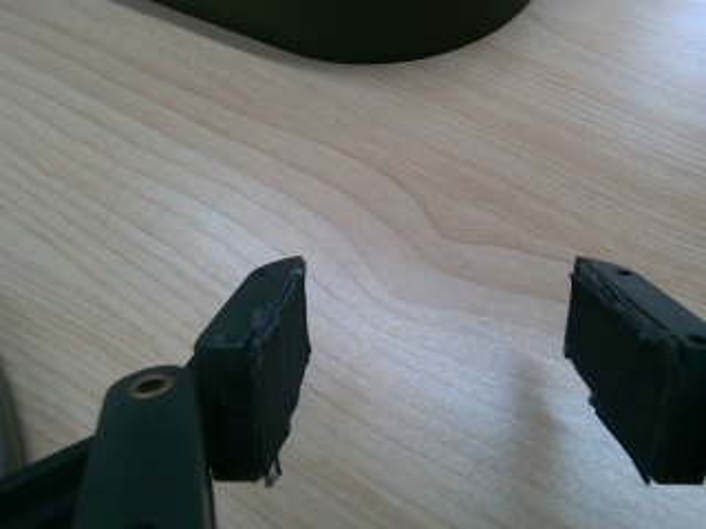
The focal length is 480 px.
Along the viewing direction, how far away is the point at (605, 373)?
Maybe 3.2 in.

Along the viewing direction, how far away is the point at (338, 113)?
Maybe 7.1 in.

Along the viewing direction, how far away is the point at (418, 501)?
Maybe 4.7 in.

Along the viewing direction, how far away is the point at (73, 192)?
Maybe 7.2 in.

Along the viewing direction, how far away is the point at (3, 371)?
Maybe 6.1 in.

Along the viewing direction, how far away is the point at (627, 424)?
Maybe 2.9 in.

